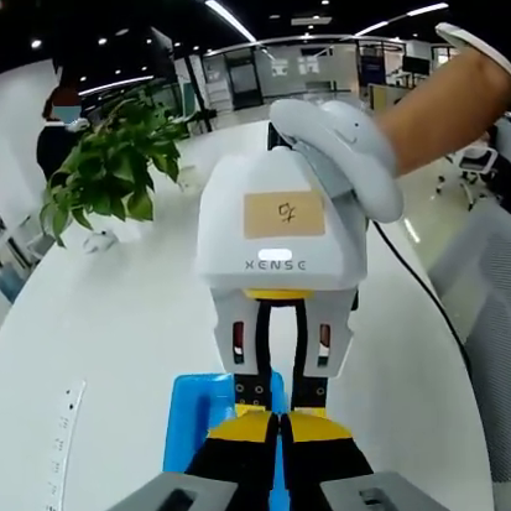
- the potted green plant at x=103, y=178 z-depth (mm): 409
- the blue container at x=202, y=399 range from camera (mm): 294
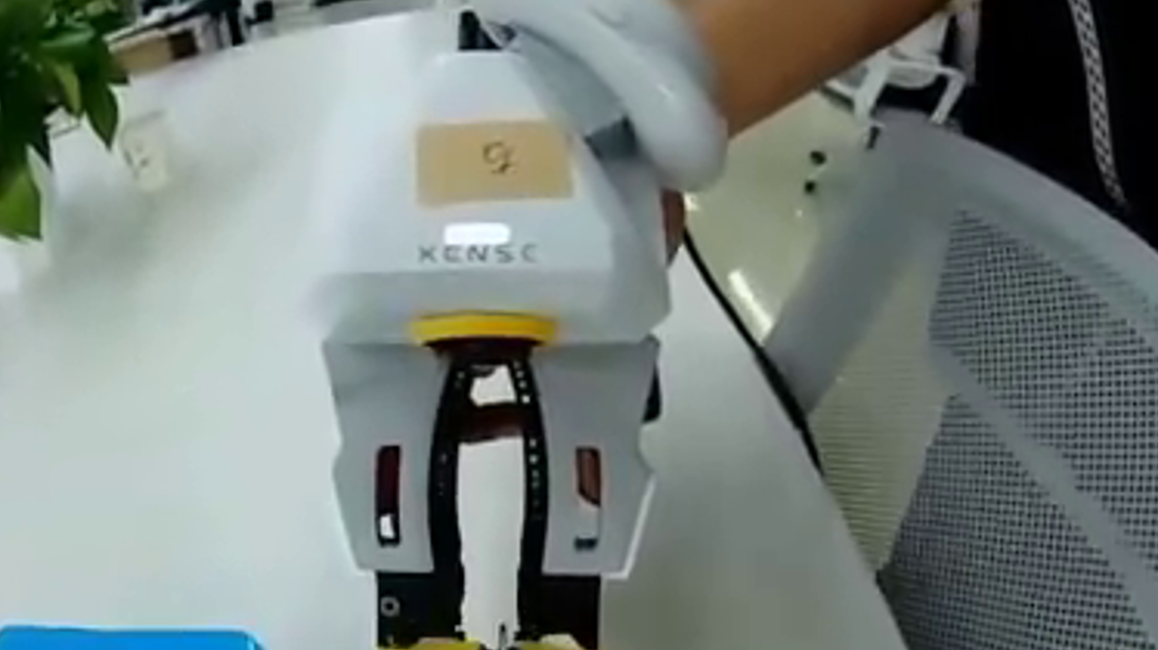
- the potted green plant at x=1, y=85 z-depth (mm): 367
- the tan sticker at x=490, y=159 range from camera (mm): 103
